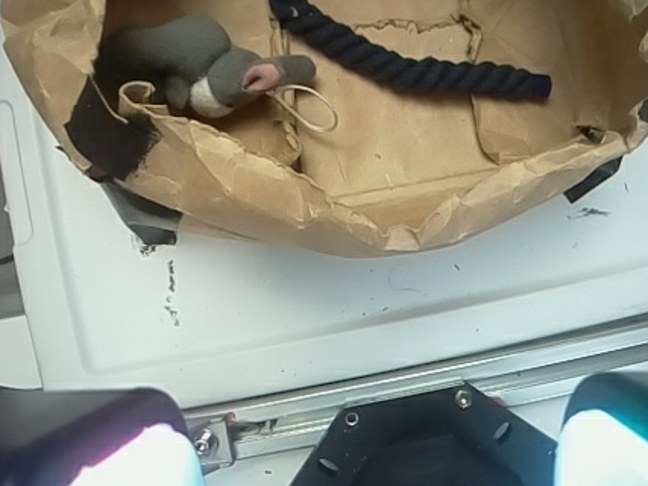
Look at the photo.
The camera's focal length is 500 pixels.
Question: distance from the surface at column 267, row 453 to the surface at column 73, row 304? [millimeters]
Answer: 141 millimeters

Question: distance from the surface at column 79, row 26 to the surface at column 311, row 406? [millimeters]
Answer: 212 millimeters

Question: distance from the surface at column 627, row 236 to the surface at column 471, row 125? [millimeters]
Answer: 109 millimeters

